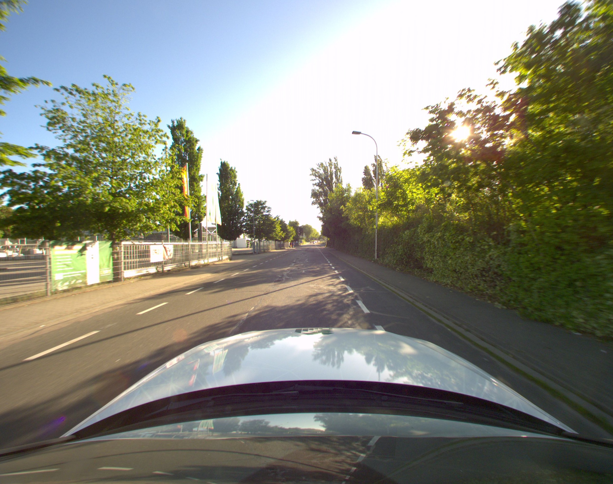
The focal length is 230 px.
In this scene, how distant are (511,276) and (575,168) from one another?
234 cm

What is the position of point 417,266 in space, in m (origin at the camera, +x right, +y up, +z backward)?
(4.54, -1.09, -9.75)

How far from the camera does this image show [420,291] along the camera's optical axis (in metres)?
6.65

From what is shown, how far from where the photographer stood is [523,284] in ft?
15.3

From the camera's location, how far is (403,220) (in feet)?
38.9

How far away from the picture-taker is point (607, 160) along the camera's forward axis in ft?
11.3

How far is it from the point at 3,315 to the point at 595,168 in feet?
38.5

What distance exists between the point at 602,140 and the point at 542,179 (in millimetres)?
889

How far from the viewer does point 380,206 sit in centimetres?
1177

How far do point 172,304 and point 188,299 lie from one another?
1.63 feet

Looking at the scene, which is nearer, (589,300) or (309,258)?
(589,300)

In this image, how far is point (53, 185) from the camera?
26.1 feet

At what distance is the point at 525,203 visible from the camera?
15.6 ft

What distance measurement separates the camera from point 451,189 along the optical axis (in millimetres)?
6417

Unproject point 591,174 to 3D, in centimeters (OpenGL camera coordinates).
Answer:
(435, 101, -356)

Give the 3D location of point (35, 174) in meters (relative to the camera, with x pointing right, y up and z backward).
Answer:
(-8.73, 2.07, -7.28)

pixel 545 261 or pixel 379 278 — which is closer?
pixel 545 261

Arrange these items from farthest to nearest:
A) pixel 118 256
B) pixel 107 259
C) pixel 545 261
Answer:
pixel 118 256
pixel 107 259
pixel 545 261

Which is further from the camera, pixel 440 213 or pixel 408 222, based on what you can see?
pixel 408 222

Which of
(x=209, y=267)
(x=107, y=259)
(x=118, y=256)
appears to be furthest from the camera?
(x=209, y=267)

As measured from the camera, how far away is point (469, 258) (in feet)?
21.3

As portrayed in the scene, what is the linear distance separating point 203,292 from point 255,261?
45.2 ft

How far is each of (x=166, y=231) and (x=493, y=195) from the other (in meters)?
14.8
